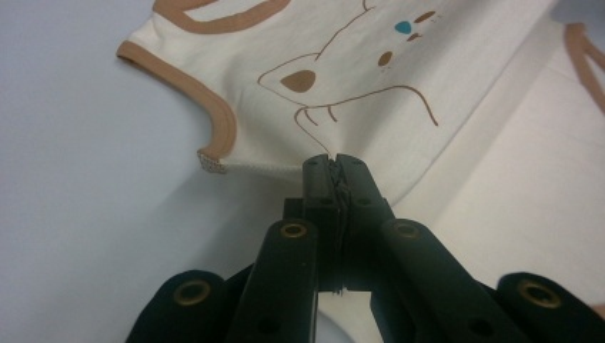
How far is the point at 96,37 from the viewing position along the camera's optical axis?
0.218 m

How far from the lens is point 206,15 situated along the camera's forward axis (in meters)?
0.227

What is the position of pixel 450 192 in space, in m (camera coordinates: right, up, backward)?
(0.086, -0.012, -0.181)

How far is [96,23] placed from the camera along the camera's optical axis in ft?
0.731

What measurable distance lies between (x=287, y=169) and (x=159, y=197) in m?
0.079

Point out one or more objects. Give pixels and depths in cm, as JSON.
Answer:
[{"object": "armhole", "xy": [214, 135], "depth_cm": 18.0}]

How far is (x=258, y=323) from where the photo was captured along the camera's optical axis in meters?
0.049

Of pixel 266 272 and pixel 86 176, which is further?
pixel 86 176

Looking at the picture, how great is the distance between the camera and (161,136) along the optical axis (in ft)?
0.615

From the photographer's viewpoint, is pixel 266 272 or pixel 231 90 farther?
pixel 231 90

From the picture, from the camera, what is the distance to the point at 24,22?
8.68 inches

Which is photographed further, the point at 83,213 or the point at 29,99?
the point at 29,99

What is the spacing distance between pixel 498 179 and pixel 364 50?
11.4 cm

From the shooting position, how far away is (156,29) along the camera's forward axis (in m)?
0.221

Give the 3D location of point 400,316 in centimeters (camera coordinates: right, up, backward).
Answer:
(2.0, -3.0, -6.4)

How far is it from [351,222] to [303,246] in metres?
0.019

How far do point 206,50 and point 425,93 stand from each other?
0.150m

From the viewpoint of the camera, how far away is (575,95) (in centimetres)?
21.7
